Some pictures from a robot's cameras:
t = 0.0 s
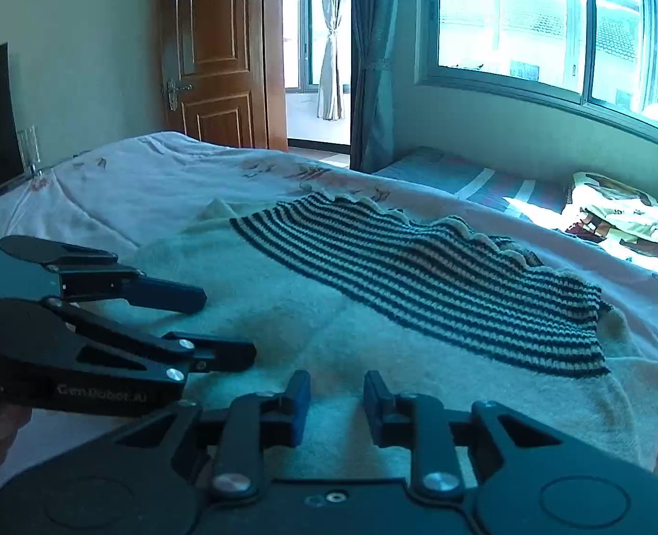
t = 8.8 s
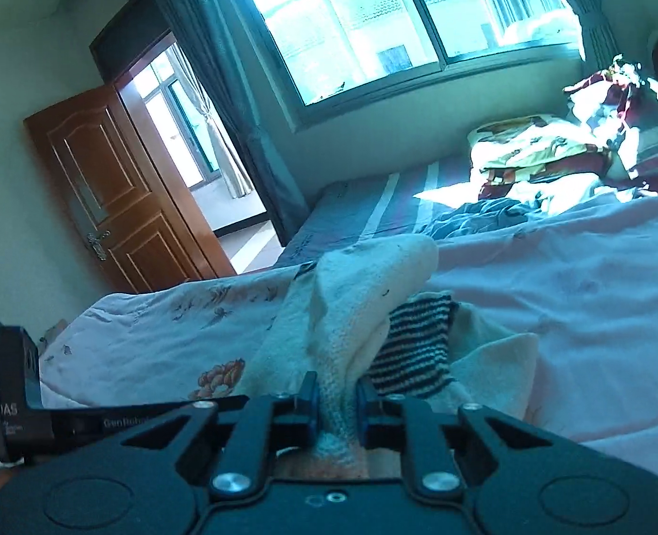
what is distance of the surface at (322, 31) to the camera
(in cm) 170.2 cm
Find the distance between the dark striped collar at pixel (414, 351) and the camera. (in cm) 28.8 cm
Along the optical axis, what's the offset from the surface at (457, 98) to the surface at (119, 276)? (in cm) 48.5 cm
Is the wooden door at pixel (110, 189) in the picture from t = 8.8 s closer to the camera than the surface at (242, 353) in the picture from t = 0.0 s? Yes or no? No
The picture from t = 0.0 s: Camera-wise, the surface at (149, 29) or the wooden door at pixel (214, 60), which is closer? The surface at (149, 29)
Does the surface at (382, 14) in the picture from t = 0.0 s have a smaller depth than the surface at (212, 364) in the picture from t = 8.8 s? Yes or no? No
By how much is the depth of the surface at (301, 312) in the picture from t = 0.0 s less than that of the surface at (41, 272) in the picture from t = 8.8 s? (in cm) 142.8 cm
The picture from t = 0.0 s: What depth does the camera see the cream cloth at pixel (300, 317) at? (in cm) 20.8 cm
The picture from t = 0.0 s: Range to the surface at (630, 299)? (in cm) 24.3 cm
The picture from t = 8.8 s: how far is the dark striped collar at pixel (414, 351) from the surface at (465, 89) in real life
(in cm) 168.4 cm
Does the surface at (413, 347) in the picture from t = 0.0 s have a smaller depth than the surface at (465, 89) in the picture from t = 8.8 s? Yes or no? Yes
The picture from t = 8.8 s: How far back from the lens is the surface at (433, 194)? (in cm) 136.0 cm
